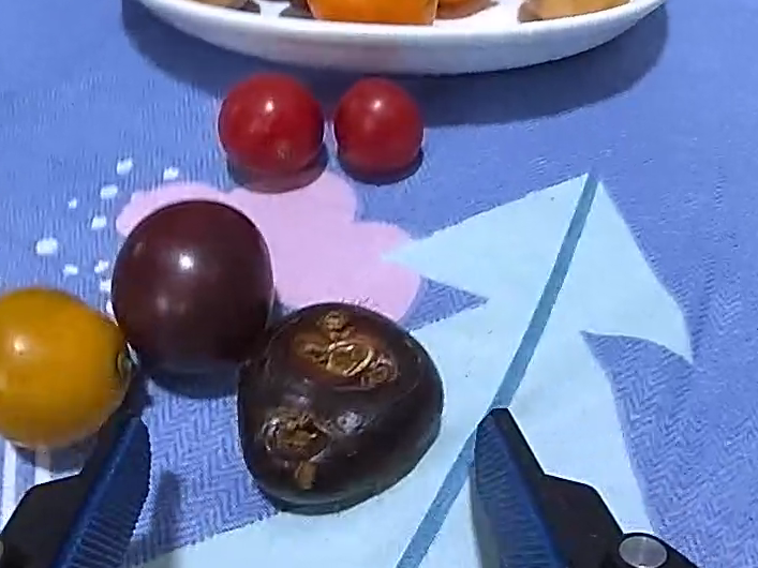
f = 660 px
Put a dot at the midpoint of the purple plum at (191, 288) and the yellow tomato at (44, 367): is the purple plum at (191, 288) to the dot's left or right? right
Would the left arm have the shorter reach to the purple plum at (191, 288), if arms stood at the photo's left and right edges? yes
